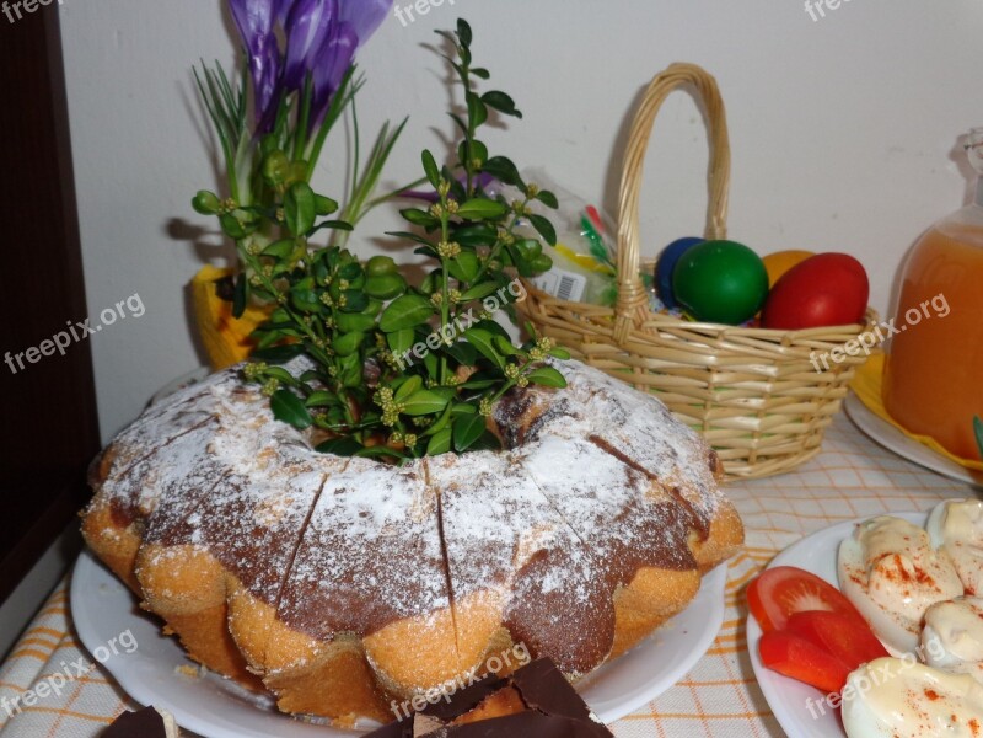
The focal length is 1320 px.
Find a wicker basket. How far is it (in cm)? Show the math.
Location: (696, 356)
Edges: (633, 123), (780, 470)
Apparent size = sqrt((780 - 633)**2 + (470 - 123)**2) = 377 px
True size ~ 19.3 cm
Distance from the camera = focal length * true size / apparent size = 1320 * 19.3 / 377 = 67.6 cm
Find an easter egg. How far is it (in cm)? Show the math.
Location: (818, 294)
Edges: (761, 315), (866, 277)
Apparent size = sqrt((866 - 761)**2 + (315 - 277)**2) = 112 px
True size ~ 5.8 cm
Distance from the camera = focal length * true size / apparent size = 1320 * 5.8 / 112 = 68.4 cm
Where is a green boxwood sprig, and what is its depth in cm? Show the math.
Location: (391, 309)
Edges: (310, 431), (520, 113)
Apparent size = sqrt((520 - 310)**2 + (431 - 113)**2) = 381 px
True size ~ 16.0 cm
Distance from the camera = focal length * true size / apparent size = 1320 * 16.0 / 381 = 55.4 cm
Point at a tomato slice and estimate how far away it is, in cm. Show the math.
Location: (793, 597)
Edges: (747, 594), (849, 600)
Apparent size = sqrt((849 - 747)**2 + (600 - 594)**2) = 102 px
True size ~ 4.3 cm
Distance from the camera = focal length * true size / apparent size = 1320 * 4.3 / 102 = 55.6 cm
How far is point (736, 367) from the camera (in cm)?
66.4
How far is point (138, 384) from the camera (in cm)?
88.1
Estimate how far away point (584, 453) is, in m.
0.536
